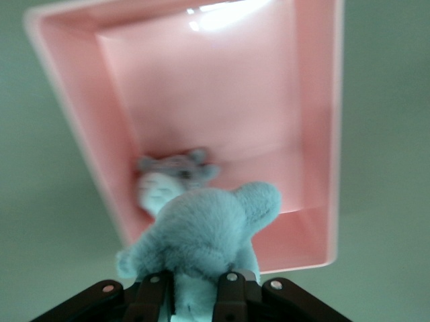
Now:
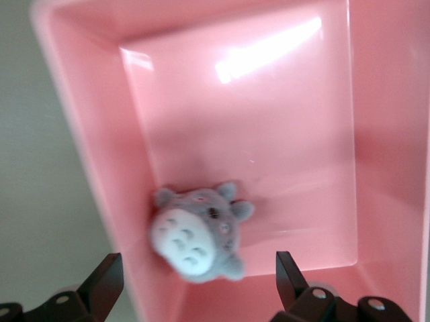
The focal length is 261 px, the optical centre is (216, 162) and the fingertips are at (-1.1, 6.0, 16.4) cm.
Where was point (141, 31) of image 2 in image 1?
[115, 22]
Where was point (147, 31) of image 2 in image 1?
[120, 21]
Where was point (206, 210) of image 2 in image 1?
[180, 173]
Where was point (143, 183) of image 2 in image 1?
[127, 151]
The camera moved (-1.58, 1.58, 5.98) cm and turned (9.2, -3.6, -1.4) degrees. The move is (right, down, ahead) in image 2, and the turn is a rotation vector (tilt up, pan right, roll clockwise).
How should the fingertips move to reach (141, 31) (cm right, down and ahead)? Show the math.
Same point in image 1: (115, 22)
Lens distortion: small
With the camera's turn undone = (115, 22) rotated by (-9.2, 3.6, 1.4) degrees = (142, 72)
Parallax in y = 72 - 31 = 41 px
Pixels from centre = 72 - 162 = -90 px
Depth = (focal length · move down - pixels from centre · move ahead) / parallax = (261 · 1.58 - (-90) · 5.98) / 41 = (412.38 - (-538.2)) / 41 = 950.58 / 41 = 23.2 cm
Right of the camera = (x - centre x) · depth / focal length = (141 - 216) · 23.2 / 261 = -6.7 cm
Down from the camera = (y - centre y) · depth / focal length = (31 - 162) · 23.2 / 261 = -11.6 cm
From the fingertips = (right, down, depth) - fingertips = (-6.7, -11.6, 23.2) - (-1.1, 6.0, 16.4) = (-5.6, -17.6, 6.8) cm
Between the fingers? no
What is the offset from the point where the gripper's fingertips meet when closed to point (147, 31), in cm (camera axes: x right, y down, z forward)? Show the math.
Same point in image 1: (120, 21)
Lens distortion: small
With the camera's turn undone = (120, 21) rotated by (-9.2, 3.6, 1.4) degrees = (147, 71)
Parallax in y = 71 - 31 = 40 px
Pixels from centre = 71 - 162 = -91 px
Depth = (focal length · move down - pixels from centre · move ahead) / parallax = (261 · 1.58 - (-91) · 5.98) / 40 = (412.38 - (-544.18)) / 40 = 956.56 / 40 = 23.9 cm
Right of the camera = (x - centre x) · depth / focal length = (147 - 216) · 23.9 / 261 = -6.3 cm
Down from the camera = (y - centre y) · depth / focal length = (31 - 162) · 23.9 / 261 = -12.0 cm
From the fingertips = (right, down, depth) - fingertips = (-6.3, -12.0, 23.9) - (-1.1, 6.0, 16.4) = (-5.2, -18.0, 7.5) cm
Between the fingers? no
